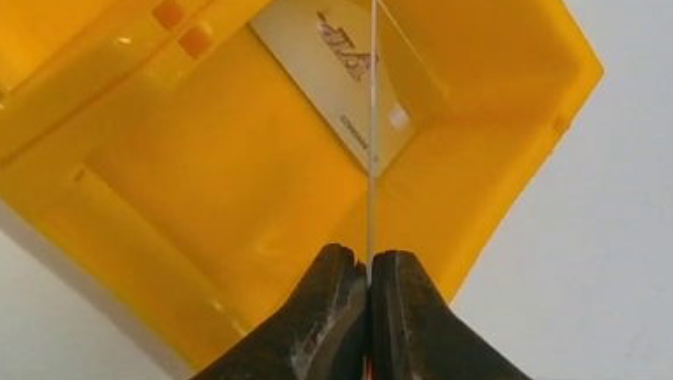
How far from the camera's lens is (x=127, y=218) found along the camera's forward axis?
22.5 cm

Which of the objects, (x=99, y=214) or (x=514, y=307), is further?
(x=514, y=307)

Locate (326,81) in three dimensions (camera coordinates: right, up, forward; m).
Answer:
(-0.003, 0.044, 0.305)

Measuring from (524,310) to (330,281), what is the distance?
0.281 meters

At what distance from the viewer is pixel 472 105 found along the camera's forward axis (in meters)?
0.306

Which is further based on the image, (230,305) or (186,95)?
(186,95)

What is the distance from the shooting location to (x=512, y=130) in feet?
0.917

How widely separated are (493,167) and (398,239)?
4.3 centimetres

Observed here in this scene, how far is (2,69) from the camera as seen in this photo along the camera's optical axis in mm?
244

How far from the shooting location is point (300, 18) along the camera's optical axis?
0.297 m

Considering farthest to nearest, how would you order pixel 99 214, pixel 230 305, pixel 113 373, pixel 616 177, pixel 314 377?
pixel 616 177 > pixel 113 373 > pixel 230 305 > pixel 99 214 > pixel 314 377

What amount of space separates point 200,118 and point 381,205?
7.8cm

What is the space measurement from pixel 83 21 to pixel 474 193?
0.147 m

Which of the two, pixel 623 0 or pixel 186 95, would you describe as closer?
pixel 186 95

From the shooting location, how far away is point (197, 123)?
11.03 inches

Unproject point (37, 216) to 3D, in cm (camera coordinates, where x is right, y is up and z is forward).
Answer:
(-8.6, -0.7, 22.5)

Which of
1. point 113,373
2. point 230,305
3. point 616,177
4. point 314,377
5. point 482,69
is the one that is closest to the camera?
point 314,377

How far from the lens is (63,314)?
0.262 meters

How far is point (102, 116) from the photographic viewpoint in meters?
0.202

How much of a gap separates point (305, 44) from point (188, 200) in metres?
0.077

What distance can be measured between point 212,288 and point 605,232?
24.8cm

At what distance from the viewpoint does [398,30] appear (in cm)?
31.8

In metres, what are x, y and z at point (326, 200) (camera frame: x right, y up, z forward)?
(-0.003, -0.004, 0.307)
